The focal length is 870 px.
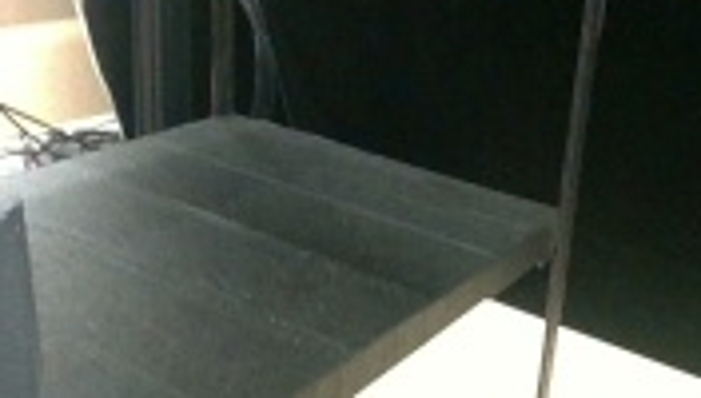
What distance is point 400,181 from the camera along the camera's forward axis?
0.36 metres

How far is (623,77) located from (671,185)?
14.8cm

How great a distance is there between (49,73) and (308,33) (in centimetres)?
64.8

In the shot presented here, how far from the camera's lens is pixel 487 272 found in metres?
0.29

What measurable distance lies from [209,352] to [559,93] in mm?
980

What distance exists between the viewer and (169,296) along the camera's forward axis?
262 mm

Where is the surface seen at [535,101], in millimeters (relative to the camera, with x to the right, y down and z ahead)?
(252, -133, 1170)

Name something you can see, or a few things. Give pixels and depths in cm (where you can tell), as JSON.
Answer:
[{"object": "shelf", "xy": [177, 264], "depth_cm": 28.1}, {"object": "thin black leg", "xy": [575, 121]}]

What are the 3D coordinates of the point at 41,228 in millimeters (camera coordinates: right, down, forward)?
(-108, 10, 305)

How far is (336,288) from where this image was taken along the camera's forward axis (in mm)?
272

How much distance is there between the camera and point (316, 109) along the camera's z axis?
1427 mm

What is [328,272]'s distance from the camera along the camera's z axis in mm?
282

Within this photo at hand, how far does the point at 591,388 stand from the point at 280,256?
29.6cm

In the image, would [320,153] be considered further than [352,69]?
No

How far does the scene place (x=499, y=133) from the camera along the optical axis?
1.21m

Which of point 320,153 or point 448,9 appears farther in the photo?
point 448,9

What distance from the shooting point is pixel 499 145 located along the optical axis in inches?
47.88

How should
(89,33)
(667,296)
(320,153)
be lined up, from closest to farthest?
1. (320,153)
2. (667,296)
3. (89,33)
